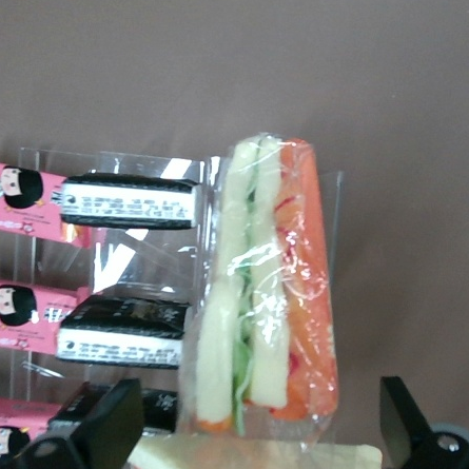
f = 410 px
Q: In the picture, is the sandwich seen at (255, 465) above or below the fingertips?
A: The sandwich seen at (255, 465) appears below the fingertips in the picture.
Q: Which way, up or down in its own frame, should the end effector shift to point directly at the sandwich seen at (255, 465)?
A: In the end effector's frame, pointing straight at the sandwich seen at (255, 465) requires the gripper to move down.
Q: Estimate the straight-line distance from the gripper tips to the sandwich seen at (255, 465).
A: From the end effector fingertips to the sandwich seen at (255, 465) it is 8.2 cm.
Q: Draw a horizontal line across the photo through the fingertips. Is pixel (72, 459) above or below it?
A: Pixel (72, 459) appears below the fingertips in the photo.
